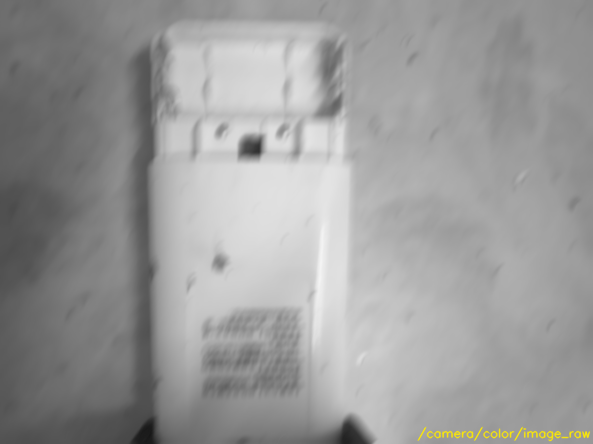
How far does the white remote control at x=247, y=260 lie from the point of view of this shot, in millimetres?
77
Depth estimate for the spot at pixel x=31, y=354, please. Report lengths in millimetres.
79
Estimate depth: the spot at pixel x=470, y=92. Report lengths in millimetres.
126
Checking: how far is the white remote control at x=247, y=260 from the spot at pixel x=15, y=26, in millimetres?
97
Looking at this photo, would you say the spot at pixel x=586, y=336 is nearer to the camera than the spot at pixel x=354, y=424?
nope
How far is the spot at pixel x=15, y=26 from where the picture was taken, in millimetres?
86
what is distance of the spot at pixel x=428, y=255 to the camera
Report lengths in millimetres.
117
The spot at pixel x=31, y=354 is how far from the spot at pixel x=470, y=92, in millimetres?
168
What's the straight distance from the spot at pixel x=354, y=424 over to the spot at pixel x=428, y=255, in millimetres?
59
